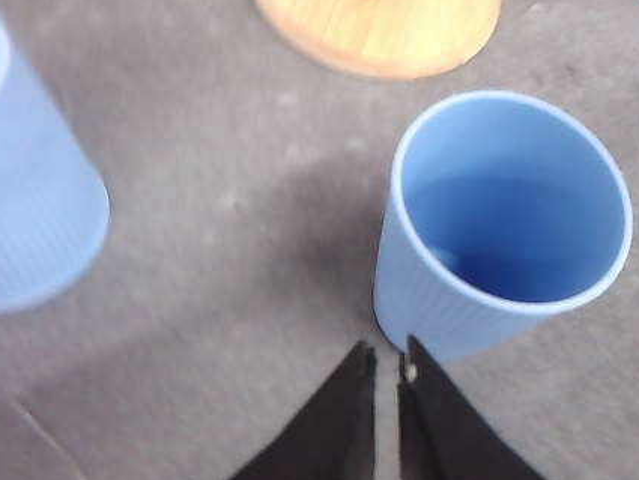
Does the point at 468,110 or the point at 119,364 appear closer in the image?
the point at 468,110

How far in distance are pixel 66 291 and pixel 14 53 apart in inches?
4.50

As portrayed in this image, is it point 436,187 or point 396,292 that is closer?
point 396,292

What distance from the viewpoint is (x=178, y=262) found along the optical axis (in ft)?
1.045

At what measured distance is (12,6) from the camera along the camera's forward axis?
0.369m

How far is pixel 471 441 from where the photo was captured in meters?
0.090

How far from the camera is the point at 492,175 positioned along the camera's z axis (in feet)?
0.914

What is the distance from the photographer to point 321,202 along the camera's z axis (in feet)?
1.112

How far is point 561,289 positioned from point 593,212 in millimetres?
30

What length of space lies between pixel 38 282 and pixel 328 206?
5.13 inches

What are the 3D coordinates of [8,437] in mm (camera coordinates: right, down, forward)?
(-118, 75, 282)

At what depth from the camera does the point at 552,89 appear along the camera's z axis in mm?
386

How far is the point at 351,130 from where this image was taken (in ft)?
1.179

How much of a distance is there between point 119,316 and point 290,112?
0.133m

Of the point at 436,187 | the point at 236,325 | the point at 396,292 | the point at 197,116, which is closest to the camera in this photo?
the point at 396,292

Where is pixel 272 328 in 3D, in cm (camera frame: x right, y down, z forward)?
(-2.0, 3.9, 30.9)

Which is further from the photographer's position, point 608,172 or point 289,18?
point 289,18

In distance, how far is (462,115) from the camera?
0.802 ft

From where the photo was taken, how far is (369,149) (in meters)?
0.355

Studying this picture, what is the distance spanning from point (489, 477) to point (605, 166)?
0.178 m

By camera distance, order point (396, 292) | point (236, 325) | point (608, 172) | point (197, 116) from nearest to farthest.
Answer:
point (608, 172)
point (396, 292)
point (236, 325)
point (197, 116)

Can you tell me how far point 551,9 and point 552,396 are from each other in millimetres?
245

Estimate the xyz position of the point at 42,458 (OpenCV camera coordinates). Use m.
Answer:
(-0.104, 0.082, 0.279)
